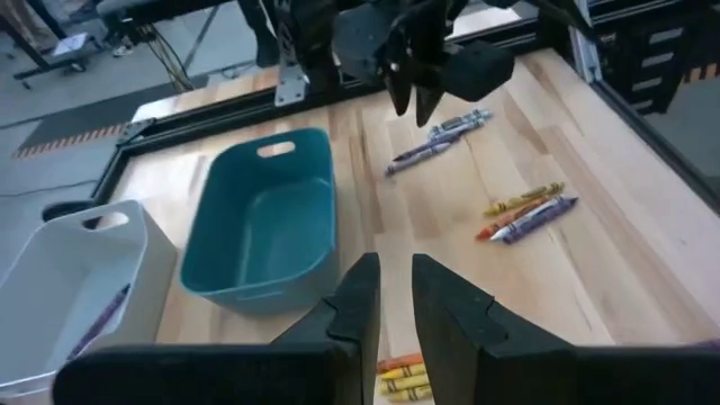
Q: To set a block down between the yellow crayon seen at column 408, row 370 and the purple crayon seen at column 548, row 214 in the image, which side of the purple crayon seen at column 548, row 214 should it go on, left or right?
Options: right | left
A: left
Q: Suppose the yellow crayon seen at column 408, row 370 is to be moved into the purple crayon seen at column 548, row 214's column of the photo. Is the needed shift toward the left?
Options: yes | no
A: no
